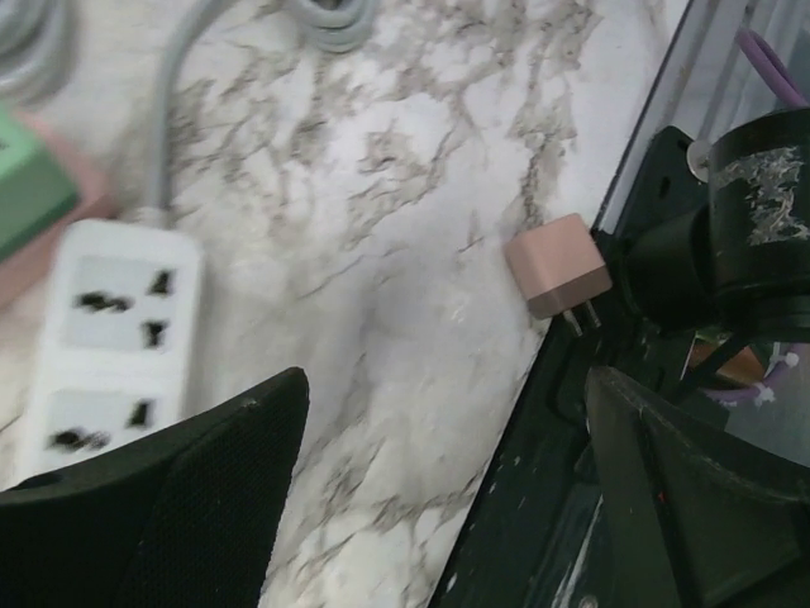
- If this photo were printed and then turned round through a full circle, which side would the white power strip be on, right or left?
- left
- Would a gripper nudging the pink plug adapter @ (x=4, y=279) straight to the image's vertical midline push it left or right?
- right
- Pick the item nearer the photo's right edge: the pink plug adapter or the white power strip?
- the white power strip
